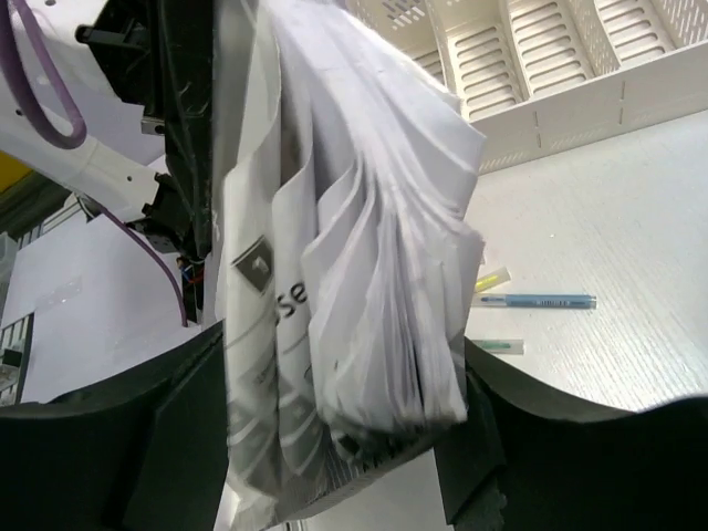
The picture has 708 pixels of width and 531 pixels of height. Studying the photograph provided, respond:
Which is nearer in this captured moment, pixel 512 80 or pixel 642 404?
pixel 642 404

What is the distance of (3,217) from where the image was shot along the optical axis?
3.111 meters

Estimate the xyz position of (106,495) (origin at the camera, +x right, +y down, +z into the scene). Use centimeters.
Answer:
(-3.7, 3.3, 6.3)

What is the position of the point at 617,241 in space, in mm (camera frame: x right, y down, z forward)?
(258, -30, 420)

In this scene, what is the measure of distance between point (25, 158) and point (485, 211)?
1.640ft

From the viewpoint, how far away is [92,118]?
2.530 ft

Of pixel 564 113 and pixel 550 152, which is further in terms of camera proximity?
pixel 550 152

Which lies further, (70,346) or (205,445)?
(70,346)

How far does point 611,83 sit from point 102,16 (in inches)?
16.91

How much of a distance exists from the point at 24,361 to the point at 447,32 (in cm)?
92.6

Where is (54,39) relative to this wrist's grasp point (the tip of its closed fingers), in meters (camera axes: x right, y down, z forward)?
(-0.202, -0.179, 0.149)

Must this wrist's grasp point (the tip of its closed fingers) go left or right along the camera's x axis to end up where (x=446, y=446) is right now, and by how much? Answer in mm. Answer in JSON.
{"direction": "right", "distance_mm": 30}

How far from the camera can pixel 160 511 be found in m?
0.078

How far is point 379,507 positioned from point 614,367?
253mm

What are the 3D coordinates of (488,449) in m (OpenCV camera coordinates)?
(0.023, 0.030, 0.072)

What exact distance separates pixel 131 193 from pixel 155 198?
32 millimetres

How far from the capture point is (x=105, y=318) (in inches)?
29.06

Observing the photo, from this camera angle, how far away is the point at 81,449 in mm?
54

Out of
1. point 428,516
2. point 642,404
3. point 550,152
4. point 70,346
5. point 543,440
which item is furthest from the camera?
point 70,346

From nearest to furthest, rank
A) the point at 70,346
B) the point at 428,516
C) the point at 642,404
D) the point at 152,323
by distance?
1. the point at 642,404
2. the point at 428,516
3. the point at 152,323
4. the point at 70,346

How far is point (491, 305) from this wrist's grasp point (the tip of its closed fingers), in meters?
0.334

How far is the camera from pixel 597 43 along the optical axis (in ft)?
1.553

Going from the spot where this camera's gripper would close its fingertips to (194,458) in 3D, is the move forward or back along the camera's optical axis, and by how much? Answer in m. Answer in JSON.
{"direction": "back", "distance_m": 0.057}

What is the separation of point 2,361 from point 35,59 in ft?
2.277

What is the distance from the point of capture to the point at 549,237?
452 millimetres

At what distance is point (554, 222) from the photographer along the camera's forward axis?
1.496 feet

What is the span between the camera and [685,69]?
1.285 feet
